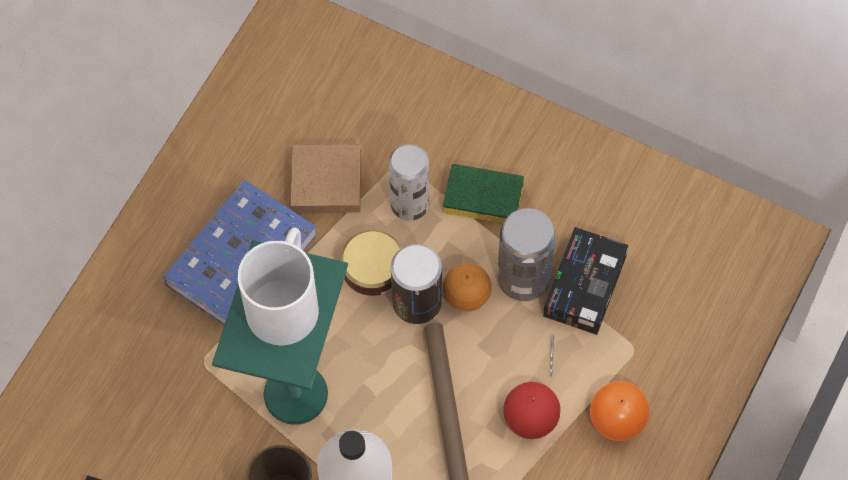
[INFO] the mug at 279,290 distance from lens: 2.43 m
[INFO] the book at 228,245 range from camera: 2.74 m
[INFO] viewer distance to the box at 585,280: 2.70 m
[INFO] point-to-point distance pixel 215,299–the can at 409,182: 0.30 m
[INFO] camera-to-can at 409,182 distance: 2.67 m
[INFO] lens-to-pixel 822,244 distance: 2.77 m
